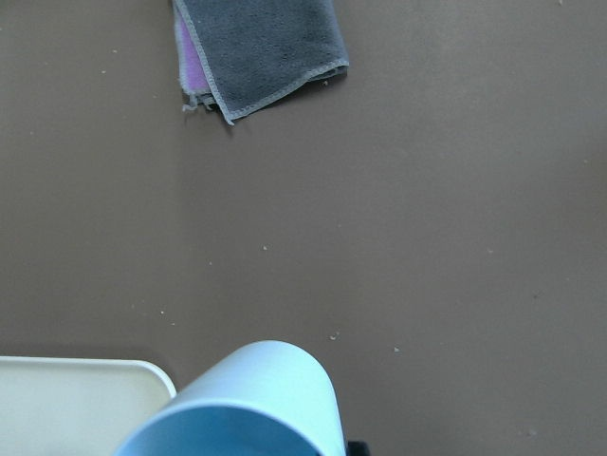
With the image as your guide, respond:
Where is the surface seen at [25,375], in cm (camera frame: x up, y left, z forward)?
(-12.1, 22.6, 35.3)

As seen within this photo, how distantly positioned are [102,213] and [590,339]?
0.375 metres

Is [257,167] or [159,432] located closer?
[159,432]

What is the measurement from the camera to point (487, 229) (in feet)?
1.031

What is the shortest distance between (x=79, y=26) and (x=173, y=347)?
0.281 metres

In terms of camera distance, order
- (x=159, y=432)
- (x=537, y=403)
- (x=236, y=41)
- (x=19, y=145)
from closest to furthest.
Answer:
(x=159, y=432)
(x=537, y=403)
(x=236, y=41)
(x=19, y=145)

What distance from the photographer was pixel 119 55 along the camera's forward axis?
0.365 meters

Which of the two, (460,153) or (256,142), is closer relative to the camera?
(460,153)

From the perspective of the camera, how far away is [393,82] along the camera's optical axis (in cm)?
33.2

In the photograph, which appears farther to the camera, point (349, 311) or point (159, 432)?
point (349, 311)

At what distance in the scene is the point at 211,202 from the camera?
1.130 feet

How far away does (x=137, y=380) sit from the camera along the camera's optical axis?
0.340 m

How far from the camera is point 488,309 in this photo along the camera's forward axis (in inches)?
12.21

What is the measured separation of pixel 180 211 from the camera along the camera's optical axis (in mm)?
347

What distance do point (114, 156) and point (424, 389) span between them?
11.82 inches

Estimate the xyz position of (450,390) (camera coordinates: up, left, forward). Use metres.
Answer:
(-0.116, -0.103, 0.309)

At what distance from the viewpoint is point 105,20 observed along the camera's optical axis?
36.9 cm

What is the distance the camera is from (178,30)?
35.2 cm

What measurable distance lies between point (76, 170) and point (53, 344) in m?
0.142

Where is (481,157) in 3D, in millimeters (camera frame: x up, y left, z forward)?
(50, -128, 319)

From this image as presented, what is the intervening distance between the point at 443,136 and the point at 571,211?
10.3 centimetres

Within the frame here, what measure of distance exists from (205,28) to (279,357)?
0.265m

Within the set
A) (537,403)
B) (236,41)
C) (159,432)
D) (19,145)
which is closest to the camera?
(159,432)
